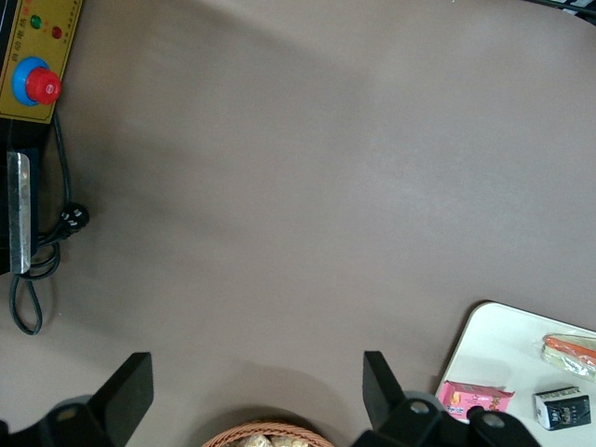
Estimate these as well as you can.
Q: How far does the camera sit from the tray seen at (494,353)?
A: About 55.9 centimeters
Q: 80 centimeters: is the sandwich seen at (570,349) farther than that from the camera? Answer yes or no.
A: No
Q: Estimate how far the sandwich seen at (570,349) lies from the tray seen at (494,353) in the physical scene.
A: About 10.4 centimeters
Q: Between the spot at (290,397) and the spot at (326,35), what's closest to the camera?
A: The spot at (326,35)
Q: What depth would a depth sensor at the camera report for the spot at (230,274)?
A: About 54.8 centimeters
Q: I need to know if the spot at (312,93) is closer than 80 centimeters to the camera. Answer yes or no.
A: Yes
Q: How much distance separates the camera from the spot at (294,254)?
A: About 54.2 centimeters
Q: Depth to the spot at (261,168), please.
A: About 52.2 centimeters
